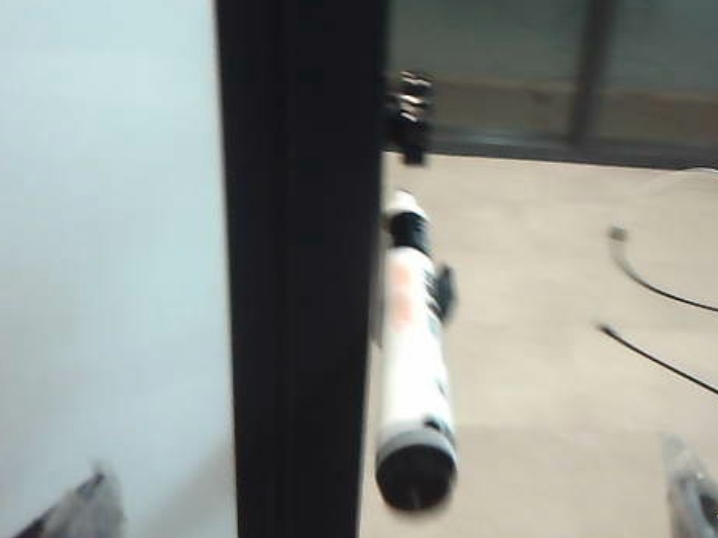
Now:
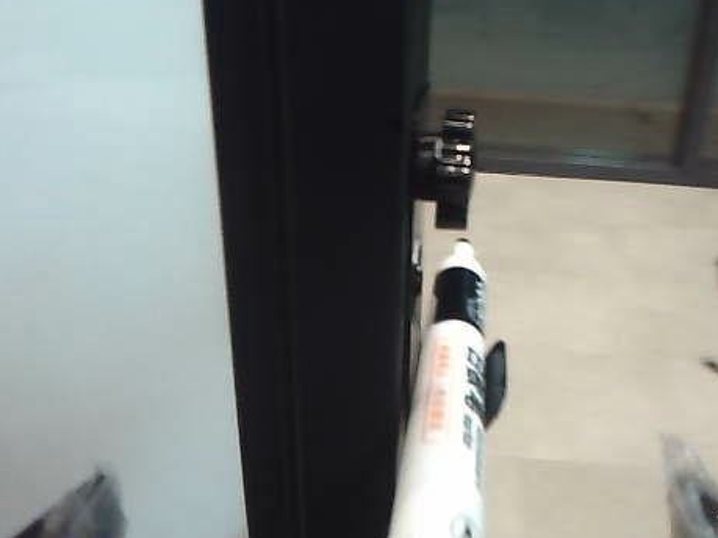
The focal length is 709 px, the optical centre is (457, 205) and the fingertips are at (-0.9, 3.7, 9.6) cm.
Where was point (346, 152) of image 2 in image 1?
[334, 101]
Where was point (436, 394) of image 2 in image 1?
[401, 298]
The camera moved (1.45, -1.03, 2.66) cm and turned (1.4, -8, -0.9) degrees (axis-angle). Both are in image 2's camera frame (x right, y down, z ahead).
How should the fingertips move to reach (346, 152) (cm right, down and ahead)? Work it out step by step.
Match in image 1: (334, 101)
Lens distortion: small
Corrected for the turn = (334, 101) rotated by (-1.4, 8, 0.9) degrees = (436, 119)
Shift in x = 436 - 346 = 90 px
Pixels from centre = 436 - 457 = -21 px
Depth = (focal length · move right - pixels from centre · move ahead) / shift = (709 · 1.45 - (-21) · 2.66) / 90 = (1028.05 - (-55.86)) / 90 = 1083.91 / 90 = 12.0 cm
Right of the camera = (x - centre x) · depth / focal length = (346 - 457) · 12.0 / 709 = -1.9 cm
Down from the camera = (y - centre y) · depth / focal length = (152 - 205) · 12.0 / 709 = -0.9 cm
From the fingertips = (right, down, depth) - fingertips = (-1.9, -0.9, 12.0) - (-0.9, 3.7, 9.6) = (-1.0, -4.6, 2.4) cm
Between the fingers? no
